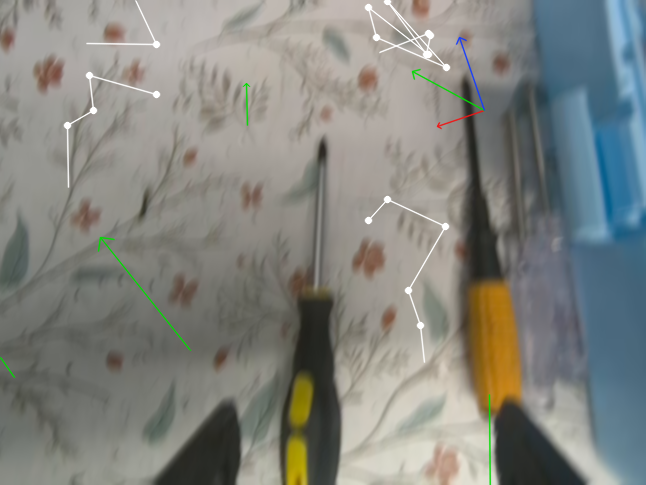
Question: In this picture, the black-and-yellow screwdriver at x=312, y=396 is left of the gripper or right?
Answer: left

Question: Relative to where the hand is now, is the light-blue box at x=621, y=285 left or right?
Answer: right

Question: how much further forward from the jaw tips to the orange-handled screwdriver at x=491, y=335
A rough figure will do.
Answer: 3 in

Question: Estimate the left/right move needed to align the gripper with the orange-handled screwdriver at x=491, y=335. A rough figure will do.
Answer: right 2 in

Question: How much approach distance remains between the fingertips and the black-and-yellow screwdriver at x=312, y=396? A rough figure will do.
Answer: 2 in

